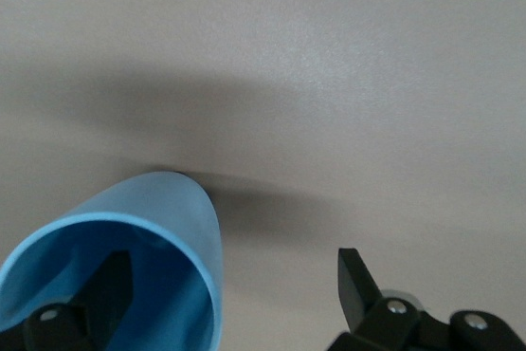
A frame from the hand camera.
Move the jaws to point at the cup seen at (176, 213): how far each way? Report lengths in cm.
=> left 2.2 cm, up 2.7 cm
